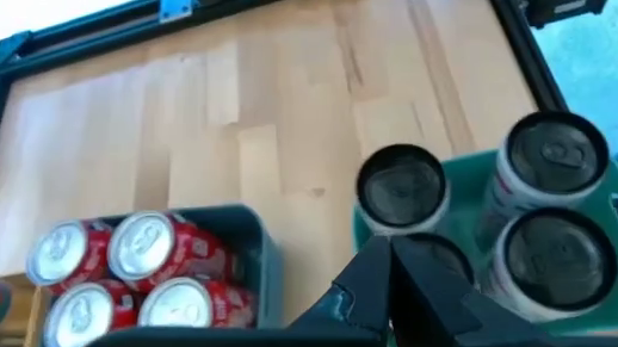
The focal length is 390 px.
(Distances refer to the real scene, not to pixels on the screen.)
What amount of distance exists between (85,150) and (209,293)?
376 millimetres

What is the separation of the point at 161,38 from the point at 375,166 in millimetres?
493

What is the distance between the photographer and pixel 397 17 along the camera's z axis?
49.3 centimetres

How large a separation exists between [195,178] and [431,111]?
0.937ft

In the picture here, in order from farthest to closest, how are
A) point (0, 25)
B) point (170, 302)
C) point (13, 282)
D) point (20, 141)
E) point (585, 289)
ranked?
1. point (0, 25)
2. point (20, 141)
3. point (13, 282)
4. point (170, 302)
5. point (585, 289)

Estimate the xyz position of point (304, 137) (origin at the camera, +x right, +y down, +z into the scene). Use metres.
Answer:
(-0.004, -0.041, 0.454)

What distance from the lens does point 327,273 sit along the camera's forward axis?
1.241ft

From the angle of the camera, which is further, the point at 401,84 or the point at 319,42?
the point at 319,42

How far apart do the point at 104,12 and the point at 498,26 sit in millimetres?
596

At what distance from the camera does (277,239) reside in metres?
0.409

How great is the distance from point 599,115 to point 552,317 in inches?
49.48

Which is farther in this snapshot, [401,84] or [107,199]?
[107,199]

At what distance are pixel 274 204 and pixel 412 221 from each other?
0.759 ft

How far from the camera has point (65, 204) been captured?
0.514 m

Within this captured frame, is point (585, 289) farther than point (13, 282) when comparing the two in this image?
No

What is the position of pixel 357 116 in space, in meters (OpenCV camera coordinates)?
(0.056, -0.066, 0.446)

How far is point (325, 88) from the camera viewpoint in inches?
18.74

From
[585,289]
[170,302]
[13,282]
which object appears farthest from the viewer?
[13,282]

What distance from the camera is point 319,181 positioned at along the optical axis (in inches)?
16.68

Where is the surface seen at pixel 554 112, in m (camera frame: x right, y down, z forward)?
(0.144, -0.036, 0.217)

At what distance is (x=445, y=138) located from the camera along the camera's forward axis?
40.3 cm

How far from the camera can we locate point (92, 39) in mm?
630

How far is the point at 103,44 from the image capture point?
2.030 ft
